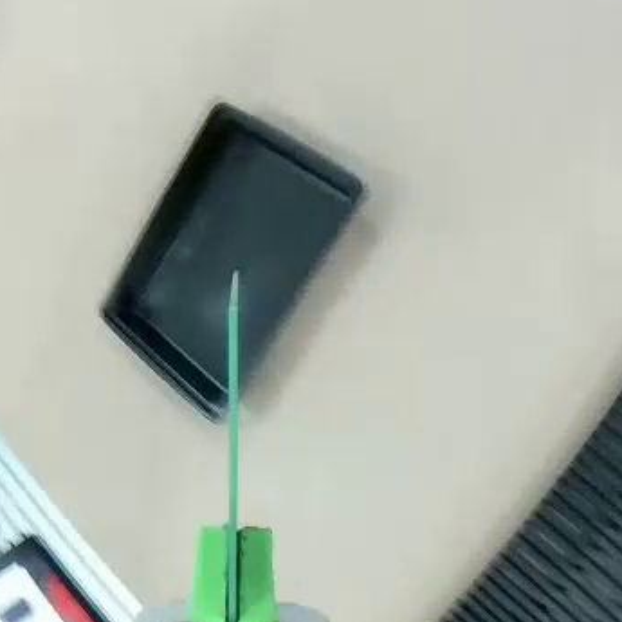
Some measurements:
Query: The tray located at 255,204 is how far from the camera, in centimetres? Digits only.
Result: 45.1
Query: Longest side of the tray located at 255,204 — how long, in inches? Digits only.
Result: 7.5
